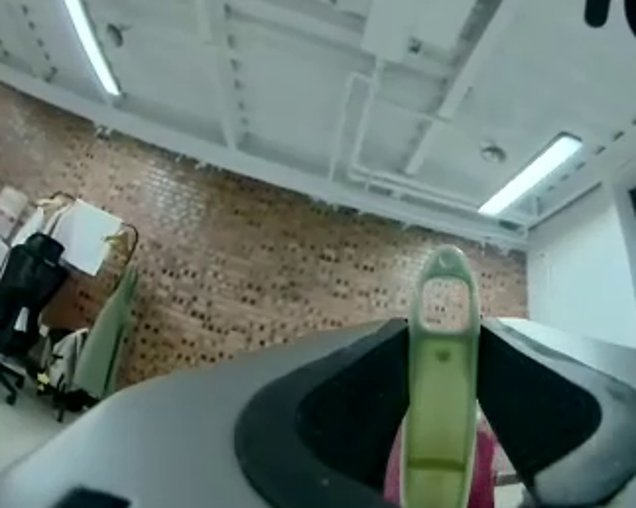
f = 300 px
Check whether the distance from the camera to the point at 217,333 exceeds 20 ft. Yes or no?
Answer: no
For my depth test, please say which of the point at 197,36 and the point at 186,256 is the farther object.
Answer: the point at 186,256
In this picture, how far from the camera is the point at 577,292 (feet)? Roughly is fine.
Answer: 7 ft
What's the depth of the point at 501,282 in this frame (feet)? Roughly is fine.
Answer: 9 ft
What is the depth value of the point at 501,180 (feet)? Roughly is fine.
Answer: 8 ft
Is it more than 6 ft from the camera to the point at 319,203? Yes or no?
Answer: yes
